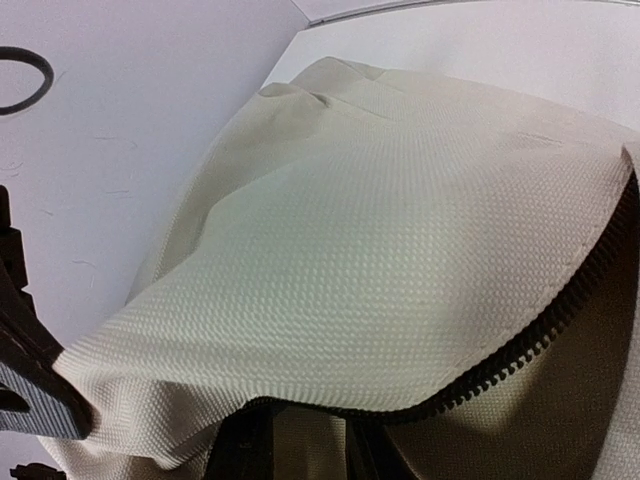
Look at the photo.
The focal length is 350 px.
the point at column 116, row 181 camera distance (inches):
16.0
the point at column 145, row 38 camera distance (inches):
14.6
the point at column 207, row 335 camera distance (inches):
2.4
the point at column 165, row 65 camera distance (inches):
15.8
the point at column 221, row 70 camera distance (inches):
18.0
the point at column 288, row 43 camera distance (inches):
20.2
